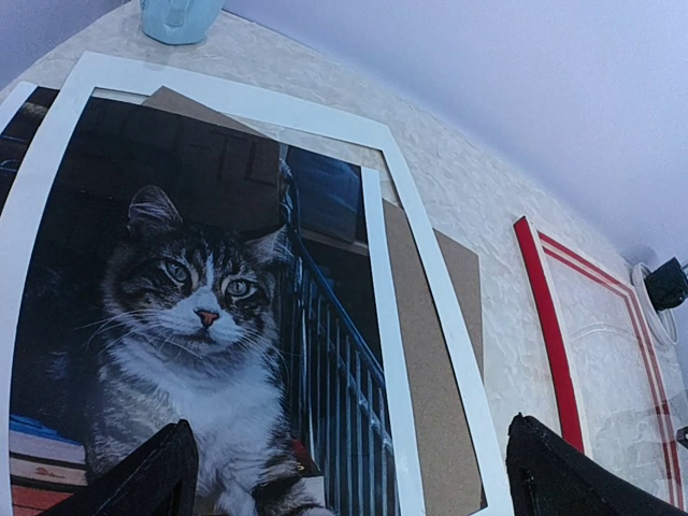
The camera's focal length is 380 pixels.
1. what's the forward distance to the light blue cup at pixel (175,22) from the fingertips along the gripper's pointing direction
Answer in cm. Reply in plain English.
In the gripper's forward direction, the gap from the tips to the light blue cup at pixel (175,22) measures 26.1 cm.
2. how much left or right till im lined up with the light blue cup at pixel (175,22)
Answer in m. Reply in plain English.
Lining my fingers up with the light blue cup at pixel (175,22) takes a sideways move of 0.145 m left.
